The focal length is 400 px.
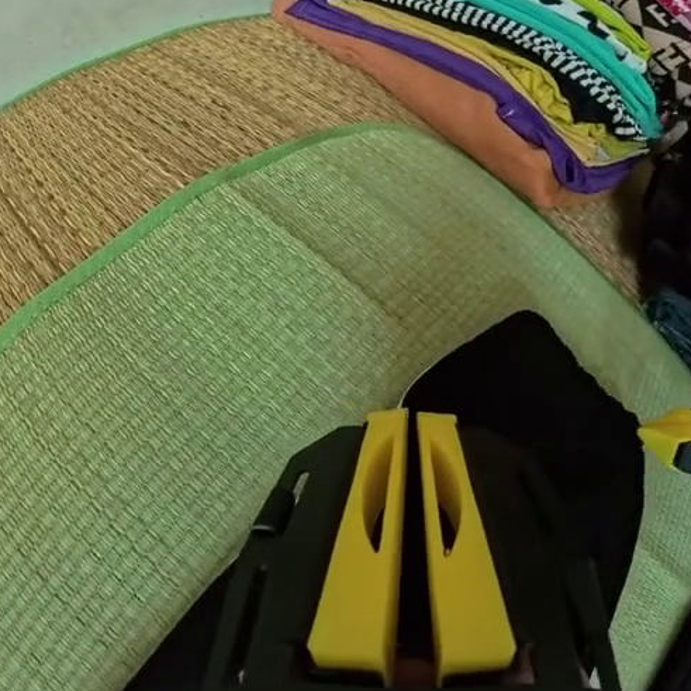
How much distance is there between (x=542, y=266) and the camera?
310mm

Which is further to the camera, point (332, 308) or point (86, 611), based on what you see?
point (332, 308)

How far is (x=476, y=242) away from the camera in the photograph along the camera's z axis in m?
0.304

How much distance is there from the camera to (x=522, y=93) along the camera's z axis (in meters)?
0.295

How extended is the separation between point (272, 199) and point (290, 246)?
47 mm

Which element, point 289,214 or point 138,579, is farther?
point 289,214

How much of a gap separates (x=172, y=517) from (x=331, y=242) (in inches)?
7.64

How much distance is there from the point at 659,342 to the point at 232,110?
45.1 centimetres

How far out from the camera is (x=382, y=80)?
14.99 inches

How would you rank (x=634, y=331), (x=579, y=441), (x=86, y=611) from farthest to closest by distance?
(x=634, y=331) > (x=579, y=441) > (x=86, y=611)

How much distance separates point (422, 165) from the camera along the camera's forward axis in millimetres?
339

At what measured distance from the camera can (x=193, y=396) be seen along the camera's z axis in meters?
0.205

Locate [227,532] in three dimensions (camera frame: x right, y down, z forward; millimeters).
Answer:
(-60, 87, 174)

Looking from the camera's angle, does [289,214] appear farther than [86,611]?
Yes

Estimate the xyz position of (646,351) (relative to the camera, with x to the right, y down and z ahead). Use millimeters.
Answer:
(273, -8, 298)

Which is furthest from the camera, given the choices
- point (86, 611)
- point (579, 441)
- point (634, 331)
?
point (634, 331)

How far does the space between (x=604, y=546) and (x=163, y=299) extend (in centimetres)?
31.0

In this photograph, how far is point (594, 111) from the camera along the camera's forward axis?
27.7 cm

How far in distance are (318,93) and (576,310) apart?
1.045 ft

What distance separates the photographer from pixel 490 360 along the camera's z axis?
0.731 ft

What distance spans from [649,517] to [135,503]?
338mm

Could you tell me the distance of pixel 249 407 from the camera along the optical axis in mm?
207

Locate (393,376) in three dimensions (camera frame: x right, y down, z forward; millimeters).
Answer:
(28, 18, 231)
